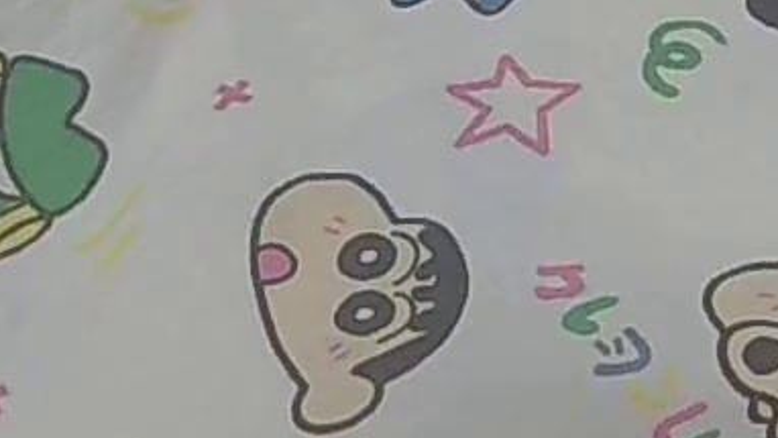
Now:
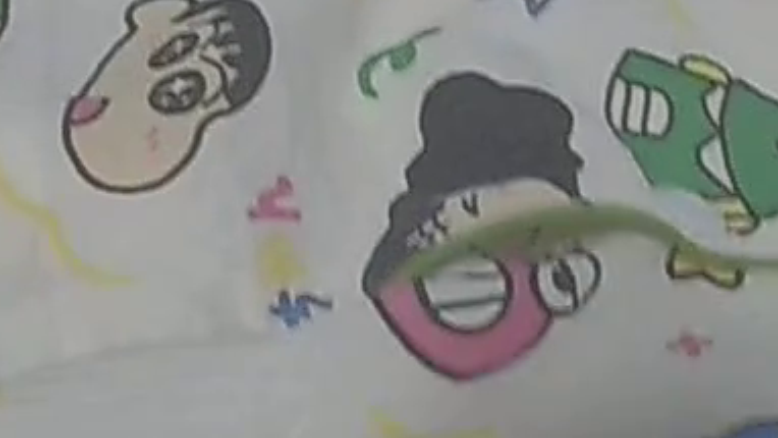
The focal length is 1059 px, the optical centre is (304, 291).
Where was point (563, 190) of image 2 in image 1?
out of view
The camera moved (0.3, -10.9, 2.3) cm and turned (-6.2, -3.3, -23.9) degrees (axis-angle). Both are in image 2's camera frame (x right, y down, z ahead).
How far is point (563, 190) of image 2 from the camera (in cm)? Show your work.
Same point in image 1: out of view, so can't triangulate
Depth by eye ~ 19.5 cm
